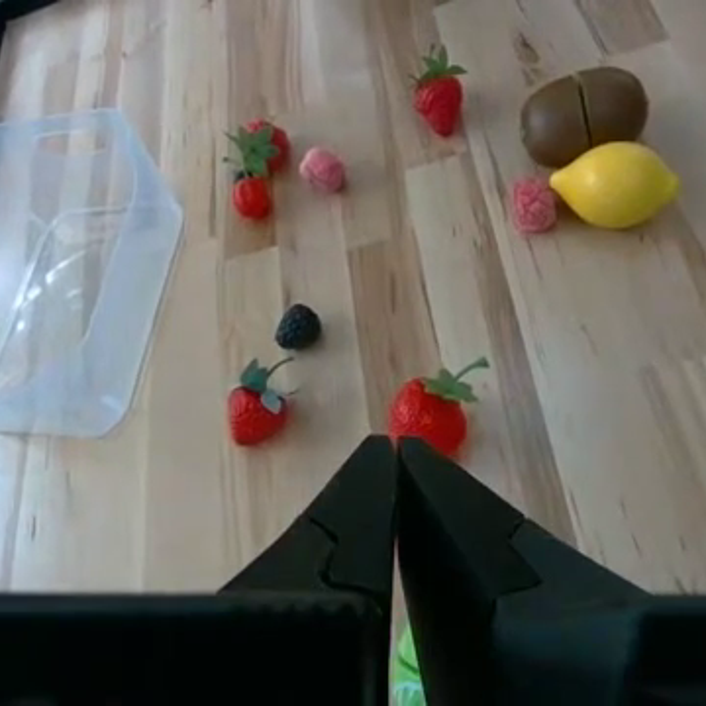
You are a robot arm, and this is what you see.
### In a horizontally flipped copy of this image, which side of the strawberry near (440, 89) would the kiwi be on, left or right?
Left.

### Looking at the front of a transparency of this image, is the strawberry near (440, 89) on the left or right of the kiwi?
Left.

